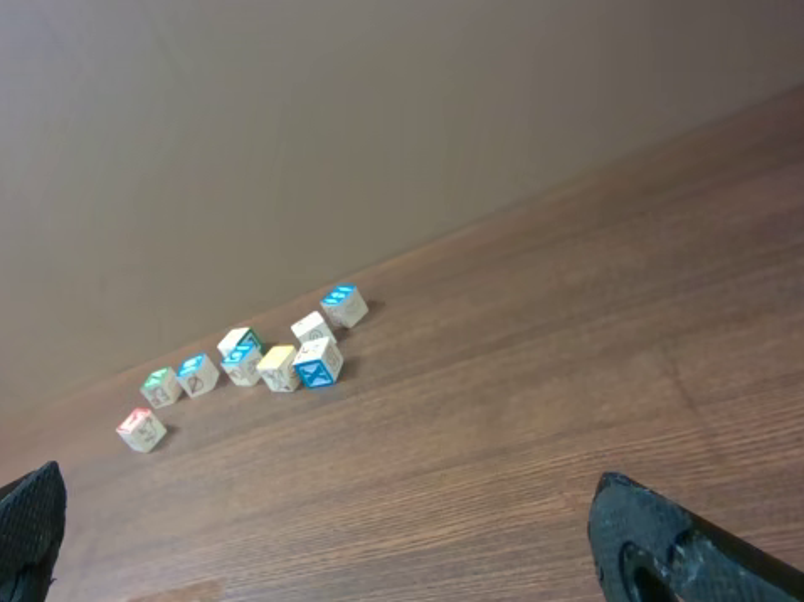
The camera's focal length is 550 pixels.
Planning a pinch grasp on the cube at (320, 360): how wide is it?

approx. 4.0 cm

